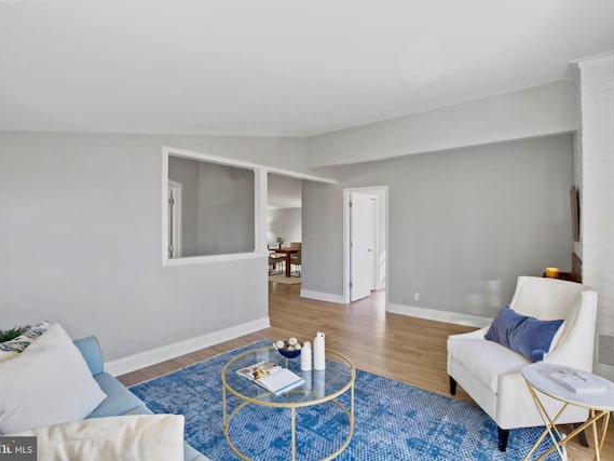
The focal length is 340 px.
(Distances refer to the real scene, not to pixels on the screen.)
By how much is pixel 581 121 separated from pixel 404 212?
266 centimetres

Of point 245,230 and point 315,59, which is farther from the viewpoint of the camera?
point 245,230

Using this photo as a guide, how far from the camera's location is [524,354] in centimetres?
232

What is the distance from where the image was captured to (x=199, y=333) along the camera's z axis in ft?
12.4

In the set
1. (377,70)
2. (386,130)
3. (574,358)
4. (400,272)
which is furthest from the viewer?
(400,272)

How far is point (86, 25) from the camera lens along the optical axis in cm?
160

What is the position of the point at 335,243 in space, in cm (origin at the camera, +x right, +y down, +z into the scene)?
(49, 23, 605)

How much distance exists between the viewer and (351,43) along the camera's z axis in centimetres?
216

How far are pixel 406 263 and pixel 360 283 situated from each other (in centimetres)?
125

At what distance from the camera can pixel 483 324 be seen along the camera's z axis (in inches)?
178

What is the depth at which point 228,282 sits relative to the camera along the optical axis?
13.5ft

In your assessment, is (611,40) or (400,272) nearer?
(611,40)

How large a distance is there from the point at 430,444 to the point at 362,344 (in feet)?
5.90

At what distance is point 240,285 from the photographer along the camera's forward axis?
426 cm

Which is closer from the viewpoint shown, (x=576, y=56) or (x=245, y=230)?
(x=576, y=56)

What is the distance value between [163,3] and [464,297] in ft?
15.2

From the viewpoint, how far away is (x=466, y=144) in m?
3.72

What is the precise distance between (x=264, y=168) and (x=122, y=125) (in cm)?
186

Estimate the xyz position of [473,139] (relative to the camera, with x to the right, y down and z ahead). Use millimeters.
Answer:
(1776, -968, 3674)

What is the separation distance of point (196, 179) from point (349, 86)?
3023 mm

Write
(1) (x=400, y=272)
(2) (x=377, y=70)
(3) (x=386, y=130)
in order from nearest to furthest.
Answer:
(2) (x=377, y=70) < (3) (x=386, y=130) < (1) (x=400, y=272)

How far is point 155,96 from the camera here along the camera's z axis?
2.54 m

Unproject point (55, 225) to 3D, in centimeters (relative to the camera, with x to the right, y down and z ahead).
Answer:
(-204, -4, 280)
